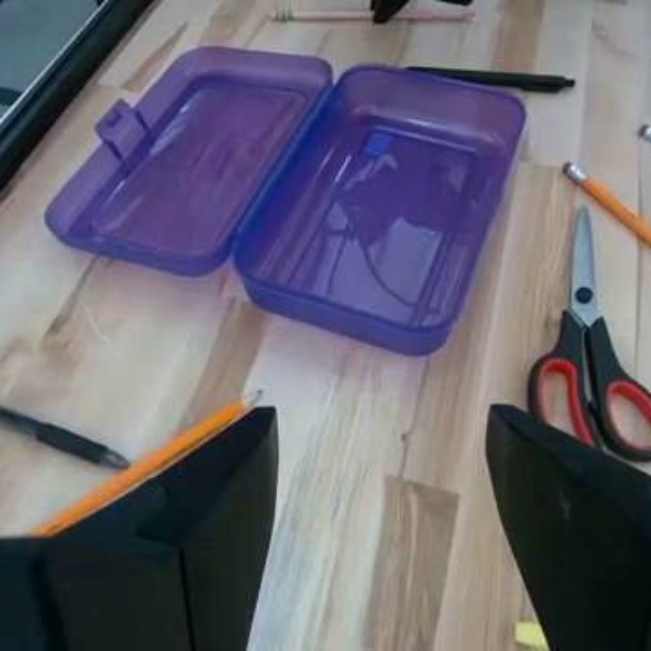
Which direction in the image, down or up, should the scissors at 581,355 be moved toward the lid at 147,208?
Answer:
up
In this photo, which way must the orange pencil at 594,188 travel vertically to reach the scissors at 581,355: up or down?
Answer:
down
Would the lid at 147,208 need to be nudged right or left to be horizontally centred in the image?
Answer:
right
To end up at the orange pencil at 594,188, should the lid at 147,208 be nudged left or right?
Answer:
right
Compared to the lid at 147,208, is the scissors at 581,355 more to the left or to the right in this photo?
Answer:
right
